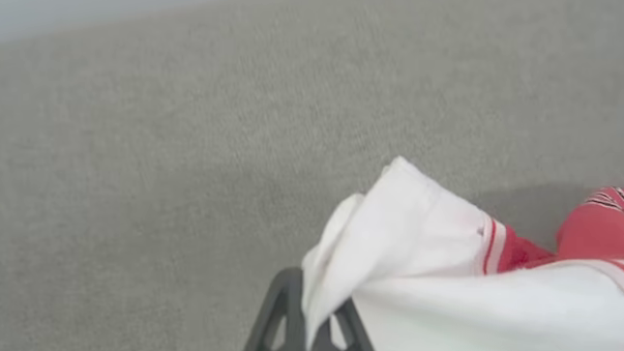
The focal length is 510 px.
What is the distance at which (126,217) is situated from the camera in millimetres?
306

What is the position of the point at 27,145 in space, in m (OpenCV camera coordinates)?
(-0.183, -0.019, 0.327)

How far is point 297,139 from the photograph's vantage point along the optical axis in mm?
327

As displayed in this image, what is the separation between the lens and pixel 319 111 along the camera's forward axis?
0.336 metres

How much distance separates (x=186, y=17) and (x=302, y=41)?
88 mm

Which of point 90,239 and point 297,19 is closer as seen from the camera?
point 90,239

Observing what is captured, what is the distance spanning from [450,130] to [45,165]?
0.260 m

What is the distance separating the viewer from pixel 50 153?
1.063 ft

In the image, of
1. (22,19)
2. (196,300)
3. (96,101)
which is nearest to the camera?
(196,300)

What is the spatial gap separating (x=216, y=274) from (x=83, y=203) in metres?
0.096

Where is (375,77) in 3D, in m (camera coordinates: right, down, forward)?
(0.043, -0.067, 0.349)

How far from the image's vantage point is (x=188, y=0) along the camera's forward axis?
19.39 inches

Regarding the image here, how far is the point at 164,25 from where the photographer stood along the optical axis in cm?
37.2

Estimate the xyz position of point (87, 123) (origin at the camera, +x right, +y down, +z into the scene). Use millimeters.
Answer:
(-147, -34, 333)

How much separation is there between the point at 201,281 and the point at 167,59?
6.31 inches

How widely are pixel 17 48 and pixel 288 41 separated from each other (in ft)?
0.633

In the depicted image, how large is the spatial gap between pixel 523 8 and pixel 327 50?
0.508 ft

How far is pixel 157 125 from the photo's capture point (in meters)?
0.332

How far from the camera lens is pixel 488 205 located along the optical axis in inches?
12.23

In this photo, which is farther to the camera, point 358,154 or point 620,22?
point 620,22

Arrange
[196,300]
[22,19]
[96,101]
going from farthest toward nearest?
[22,19] → [96,101] → [196,300]

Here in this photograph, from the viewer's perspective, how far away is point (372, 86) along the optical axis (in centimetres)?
34.6

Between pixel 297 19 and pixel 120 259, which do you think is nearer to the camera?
pixel 120 259
